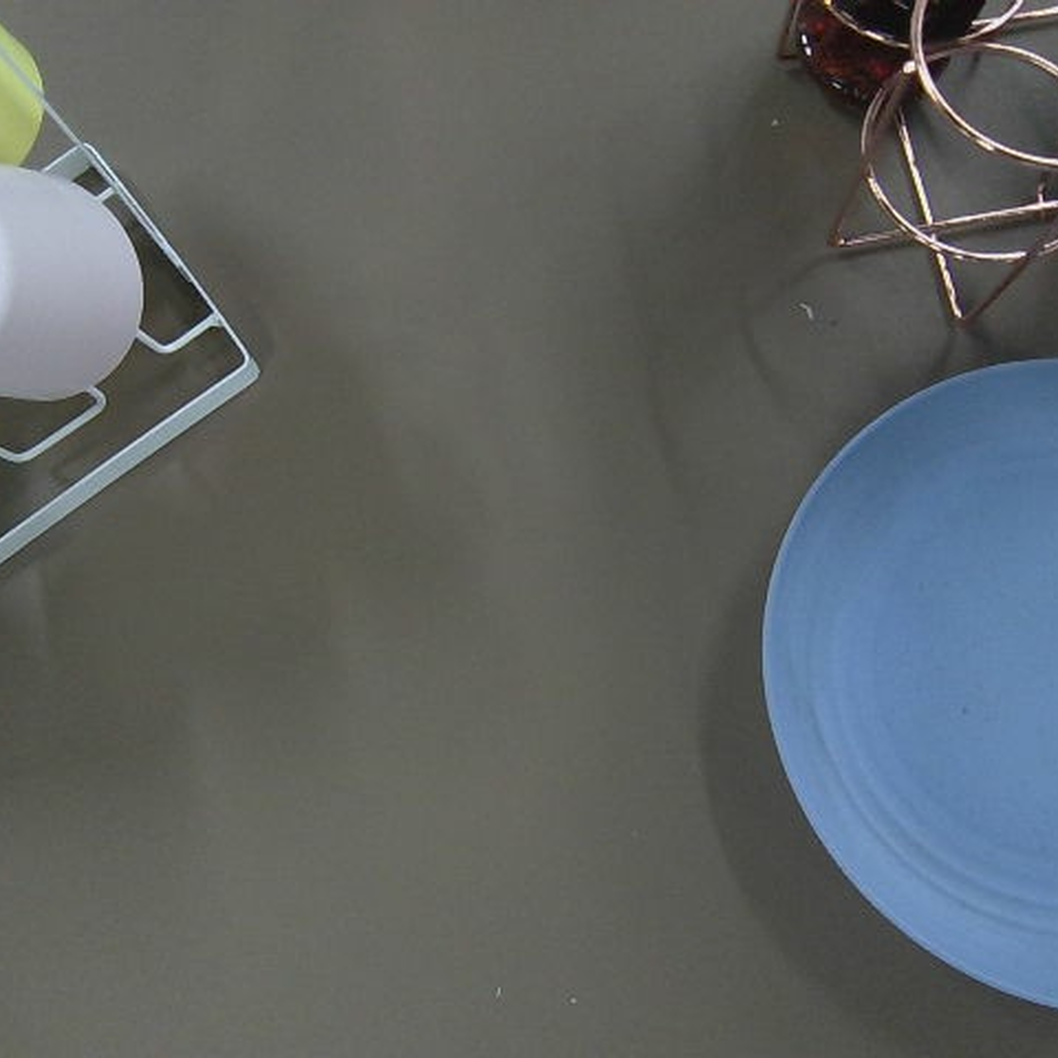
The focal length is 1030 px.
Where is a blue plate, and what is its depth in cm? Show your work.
Position in the image: (1015, 686)
Edge pixels: (987, 369), (987, 984)
Apparent span = 984 - 369 = 615 px
True span ≈ 21.6 cm
Distance from the camera = focal length × true span / apparent span = 1030 × 21.6 / 615 = 36.2 cm
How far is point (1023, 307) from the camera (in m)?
0.41
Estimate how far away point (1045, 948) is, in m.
0.35
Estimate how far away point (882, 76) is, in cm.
40.8
